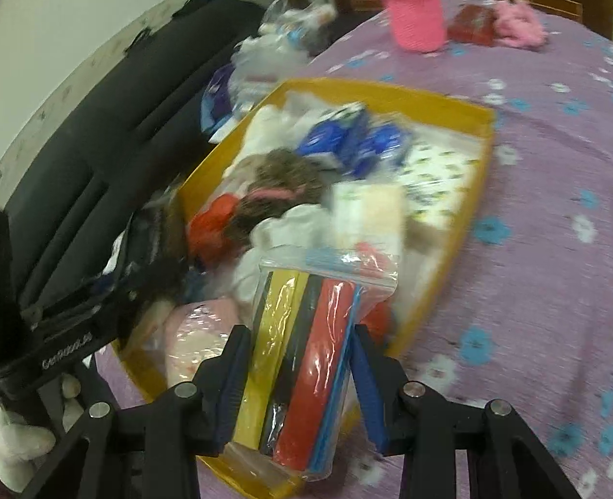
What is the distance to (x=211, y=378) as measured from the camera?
0.084 m

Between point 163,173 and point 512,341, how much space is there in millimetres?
1066

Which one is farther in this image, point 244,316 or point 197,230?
point 197,230

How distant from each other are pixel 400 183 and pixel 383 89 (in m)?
0.112

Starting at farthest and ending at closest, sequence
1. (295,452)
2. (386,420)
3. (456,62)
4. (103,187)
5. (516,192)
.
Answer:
(103,187), (456,62), (516,192), (295,452), (386,420)

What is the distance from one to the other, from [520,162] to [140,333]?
32.1cm

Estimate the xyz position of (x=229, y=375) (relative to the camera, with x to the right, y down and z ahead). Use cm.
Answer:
(-2.4, 4.0, 8.7)

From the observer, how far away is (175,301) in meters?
0.195

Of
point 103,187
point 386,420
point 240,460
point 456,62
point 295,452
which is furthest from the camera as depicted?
point 103,187

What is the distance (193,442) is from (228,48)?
4.312 feet

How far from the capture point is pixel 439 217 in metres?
0.178

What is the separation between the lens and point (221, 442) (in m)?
0.065

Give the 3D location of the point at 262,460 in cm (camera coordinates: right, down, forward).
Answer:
(-2.8, 13.6, 15.7)

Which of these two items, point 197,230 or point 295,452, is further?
point 197,230

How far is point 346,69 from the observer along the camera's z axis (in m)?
0.348

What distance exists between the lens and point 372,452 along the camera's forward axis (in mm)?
143

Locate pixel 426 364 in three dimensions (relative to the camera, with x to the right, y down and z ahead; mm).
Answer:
(72, 68, 159)

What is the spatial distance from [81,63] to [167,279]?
1272mm

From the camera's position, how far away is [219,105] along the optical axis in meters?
0.983

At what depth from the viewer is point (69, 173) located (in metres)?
0.772

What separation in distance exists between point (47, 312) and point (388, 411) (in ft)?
0.752

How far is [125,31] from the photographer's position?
2.765 ft

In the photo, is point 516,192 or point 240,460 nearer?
point 240,460
